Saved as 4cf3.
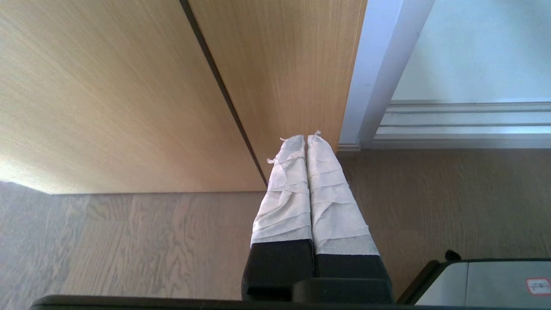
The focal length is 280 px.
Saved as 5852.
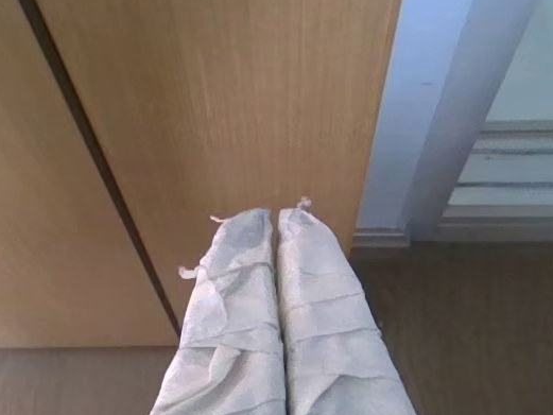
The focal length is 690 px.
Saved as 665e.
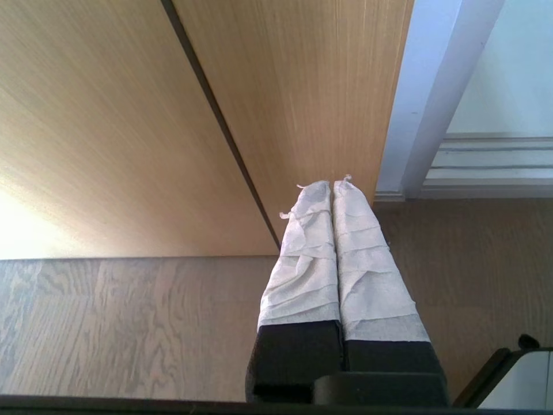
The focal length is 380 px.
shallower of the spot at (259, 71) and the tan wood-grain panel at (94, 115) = The spot at (259, 71).
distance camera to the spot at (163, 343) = 72.4 cm.
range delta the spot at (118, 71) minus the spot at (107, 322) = -45.9 cm.
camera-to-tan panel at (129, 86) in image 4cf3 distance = 34.1 cm.
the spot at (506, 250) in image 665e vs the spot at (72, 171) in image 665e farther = The spot at (506, 250) in image 665e.
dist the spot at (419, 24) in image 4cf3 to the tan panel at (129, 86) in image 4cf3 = 41.1 cm.
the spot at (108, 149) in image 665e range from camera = 40.4 cm.
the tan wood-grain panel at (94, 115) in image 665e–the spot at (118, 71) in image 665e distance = 7.1 cm.
